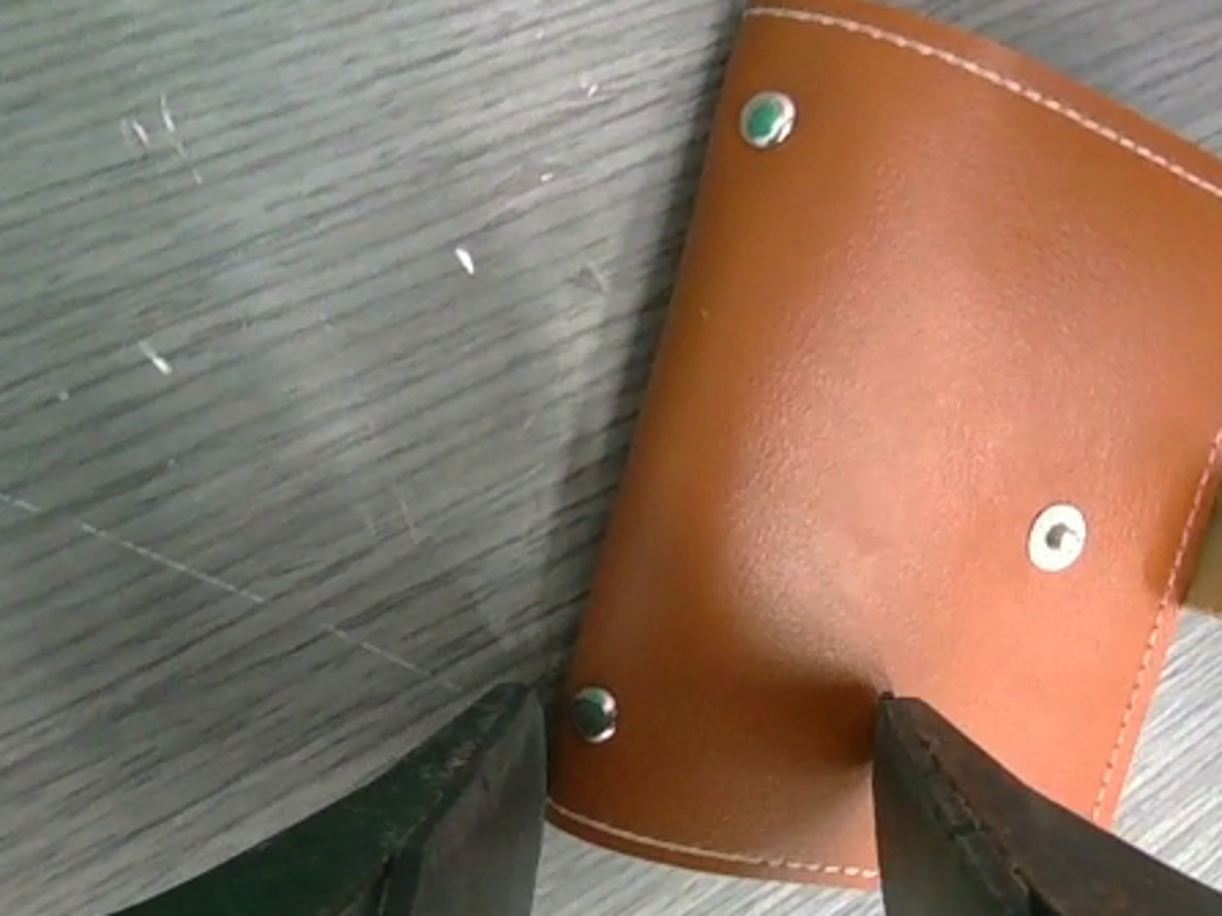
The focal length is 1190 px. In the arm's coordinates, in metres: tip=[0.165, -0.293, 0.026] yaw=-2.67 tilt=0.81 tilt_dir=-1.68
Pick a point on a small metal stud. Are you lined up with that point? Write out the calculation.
Small metal stud: at (769, 116)
Where the gripper would land if lowered straight down: (704, 717)
Offset right in the picture: about 0.007 m
Offset up in the picture: about 0.071 m
Picture right, in the arm's axes = (cos(yaw), sin(yaw)) = (cos(-2.67), sin(-2.67)) = (-0.891, -0.454)
Picture up, in the arm's axes = (-sin(yaw), cos(yaw)) = (0.454, -0.891)
Move = offset right * picture right + offset up * picture up = 0.007 * (-0.891, -0.454) + 0.071 * (0.454, -0.891) = (0.026, -0.066) m
New position = tip + move = (0.165, -0.293) + (0.026, -0.066) = (0.191, -0.359) m
Length of the move = sqrt(0.026^2 + (-0.066)^2) = 0.071 m
Lined up (within 0.02 m)? 0.071 >= 0.02, so no
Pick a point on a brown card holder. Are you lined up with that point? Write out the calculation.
Brown card holder: at (985, 269)
Where the gripper would land if lowered straight down: (704, 717)
Offset right in the picture: about 0.033 m
Offset up in the picture: about 0.055 m
Picture right, in the arm's axes = (cos(yaw), sin(yaw)) = (cos(-2.67), sin(-2.67)) = (-0.891, -0.454)
Picture up, in the arm's axes = (-sin(yaw), cos(yaw)) = (0.454, -0.891)
Move = offset right * picture right + offset up * picture up = 0.033 * (-0.891, -0.454) + 0.055 * (0.454, -0.891) = (-0.004, -0.064) m
New position = tip + move = (0.165, -0.293) + (-0.004, -0.064) = (0.161, -0.357) m
Length of the move = sqrt((-0.004)^2 + (-0.064)^2) = 0.064 m
Lined up (within 0.02 m)? 0.064 >= 0.02, so no
